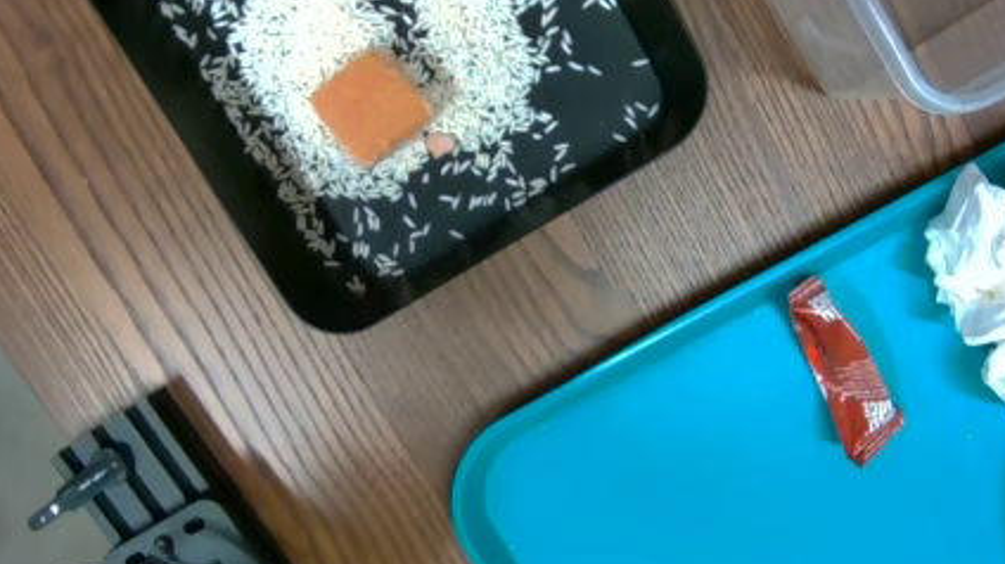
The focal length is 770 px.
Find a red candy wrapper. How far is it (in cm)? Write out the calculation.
Position in the image: (868, 418)
Edges: (819, 381), (869, 354)
Span in the image = sqrt((869 - 819)^2 + (381 - 354)^2) = 57 px
True span: about 2.3 cm
Depth = focal length * true span / span in the image = 770 * 2.3 / 57 = 31.1 cm
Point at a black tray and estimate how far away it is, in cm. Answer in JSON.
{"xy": [645, 36], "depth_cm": 31.6}
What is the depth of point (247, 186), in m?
0.339
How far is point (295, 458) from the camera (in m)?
0.374
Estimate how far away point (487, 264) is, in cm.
34.7
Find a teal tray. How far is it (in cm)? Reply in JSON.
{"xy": [671, 522], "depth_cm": 36.6}
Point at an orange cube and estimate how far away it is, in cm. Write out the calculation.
Position in the image: (373, 107)
Edges: (334, 135), (410, 78)
Span in the image = sqrt((410 - 334)^2 + (135 - 78)^2) = 95 px
True span: about 3.8 cm
Depth = focal length * true span / span in the image = 770 * 3.8 / 95 = 30.8 cm
